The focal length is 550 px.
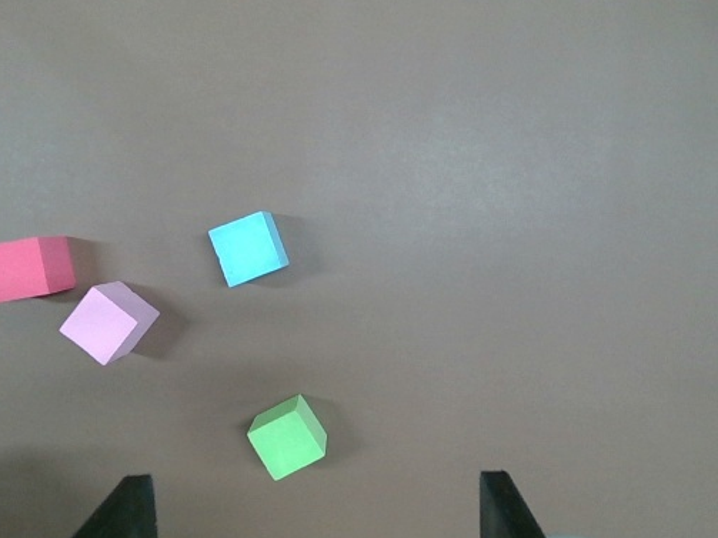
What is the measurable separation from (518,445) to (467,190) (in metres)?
0.299

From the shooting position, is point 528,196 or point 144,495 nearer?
point 144,495

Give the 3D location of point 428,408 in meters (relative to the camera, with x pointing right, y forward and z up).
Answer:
(0.080, 0.630, -0.160)

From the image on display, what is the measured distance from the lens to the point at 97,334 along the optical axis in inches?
21.98

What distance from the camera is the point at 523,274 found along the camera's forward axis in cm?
61.8

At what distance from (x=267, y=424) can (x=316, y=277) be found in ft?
0.546

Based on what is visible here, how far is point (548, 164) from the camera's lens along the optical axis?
1.998ft

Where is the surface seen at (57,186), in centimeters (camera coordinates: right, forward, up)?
(-33.5, 61.1, 9.2)

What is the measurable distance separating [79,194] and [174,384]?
238 millimetres

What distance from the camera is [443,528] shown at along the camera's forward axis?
0.641 m

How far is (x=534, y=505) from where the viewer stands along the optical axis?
2.094 ft

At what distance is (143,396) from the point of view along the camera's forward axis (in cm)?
62.9

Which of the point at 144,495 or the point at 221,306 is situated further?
the point at 221,306

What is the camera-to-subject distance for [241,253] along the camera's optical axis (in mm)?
559

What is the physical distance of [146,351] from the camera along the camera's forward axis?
2.050ft

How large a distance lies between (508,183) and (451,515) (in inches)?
15.30

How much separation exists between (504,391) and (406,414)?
115 millimetres

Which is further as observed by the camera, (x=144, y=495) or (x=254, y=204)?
(x=254, y=204)

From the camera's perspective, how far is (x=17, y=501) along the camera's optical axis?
638 mm

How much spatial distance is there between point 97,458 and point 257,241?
33.0 centimetres

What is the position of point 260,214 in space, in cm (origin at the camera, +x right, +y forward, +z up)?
(-9.9, 55.6, 5.4)
